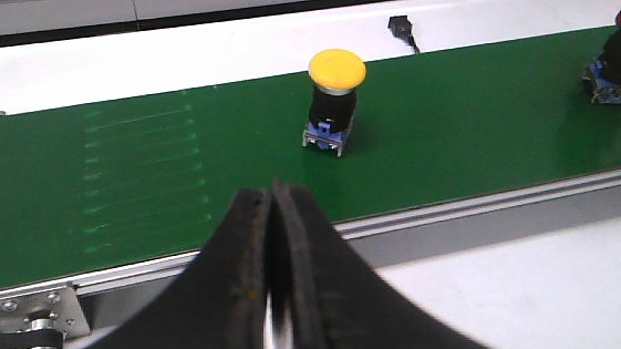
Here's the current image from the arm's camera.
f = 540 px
Width-wise, the yellow cap comes in at 1.4 in.
The camera depth at the yellow cap is 13.4 in.
